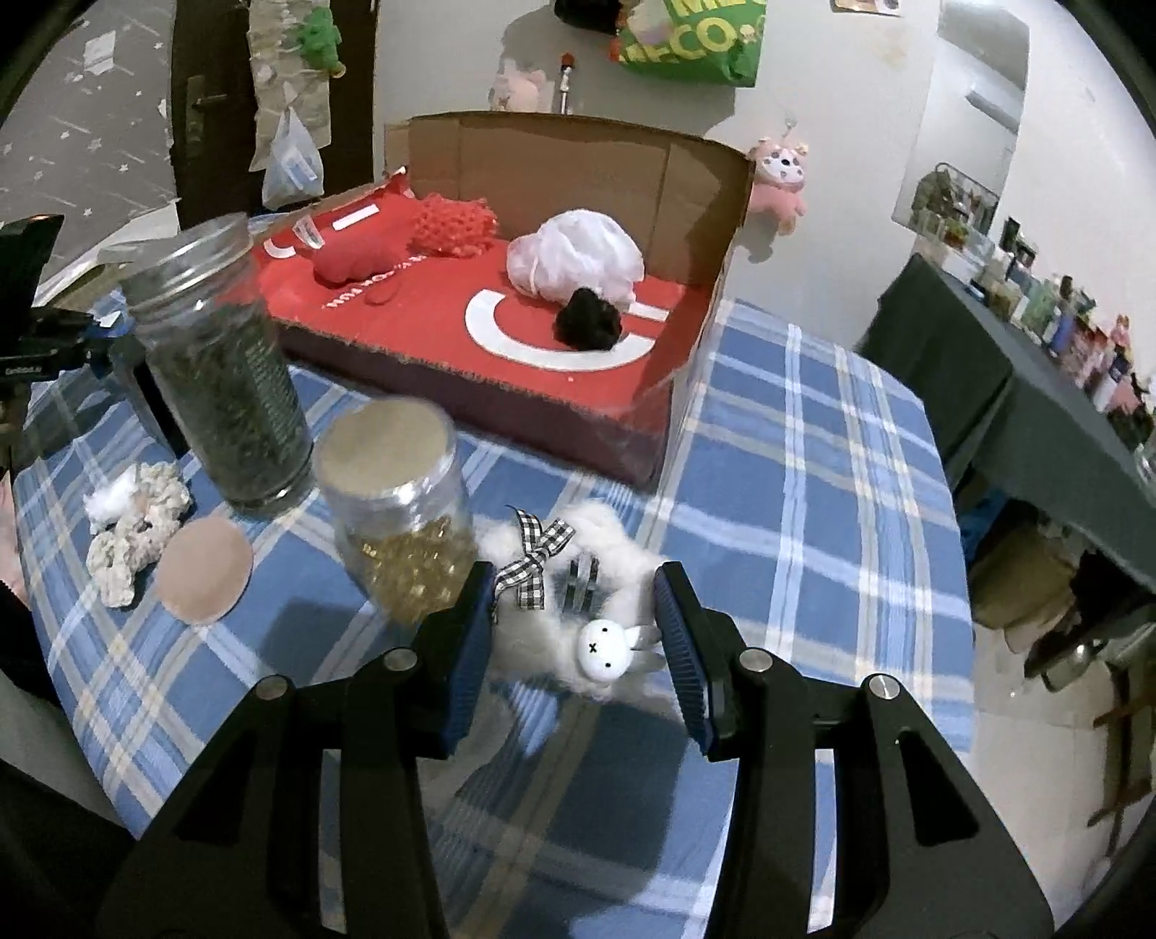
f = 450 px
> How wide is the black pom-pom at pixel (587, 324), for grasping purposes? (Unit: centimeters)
4.1 cm.
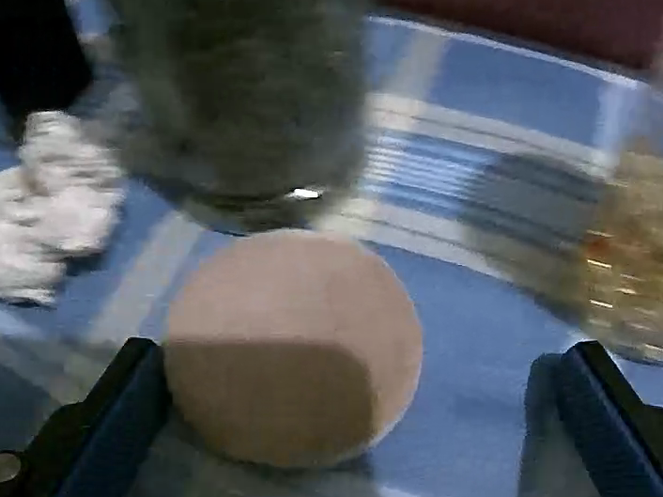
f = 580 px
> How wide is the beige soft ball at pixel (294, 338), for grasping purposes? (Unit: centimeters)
5.2 cm.
